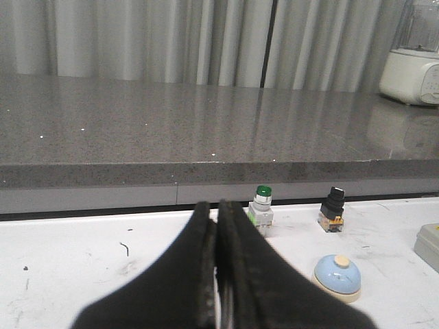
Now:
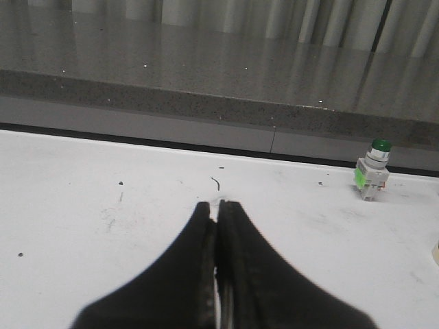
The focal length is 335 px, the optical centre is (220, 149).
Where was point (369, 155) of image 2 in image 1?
[255, 201]
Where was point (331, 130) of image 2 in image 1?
[225, 179]
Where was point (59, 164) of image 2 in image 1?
out of view
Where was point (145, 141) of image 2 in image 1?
[48, 214]
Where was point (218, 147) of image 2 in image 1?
[126, 208]
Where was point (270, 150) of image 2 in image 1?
[176, 202]
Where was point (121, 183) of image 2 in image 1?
[25, 268]
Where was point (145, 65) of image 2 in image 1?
[41, 136]
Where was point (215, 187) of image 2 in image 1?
[124, 253]
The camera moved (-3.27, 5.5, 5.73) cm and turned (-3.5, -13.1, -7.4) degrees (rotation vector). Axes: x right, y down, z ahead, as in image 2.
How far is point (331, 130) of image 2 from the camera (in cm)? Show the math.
In image 1: (225, 179)
Lens distortion: small
Without the rotation = (225, 179) rotated by (3.5, 13.1, 7.4) degrees = (300, 164)
Disparity in y = 164 - 130 = 34 px
Pixels from centre = 164 - 149 = 15 px
Depth = (focal length * move down - pixels from centre * move ahead) / disparity = (335 * 5.5 - 15 * 5.73) / 34 = (1842.5 - 85.95) / 34 = 1756.55 / 34 = 51.7 cm
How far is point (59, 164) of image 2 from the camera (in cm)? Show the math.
In image 1: out of view, so can't triangulate
Depth ~ 46.1 cm
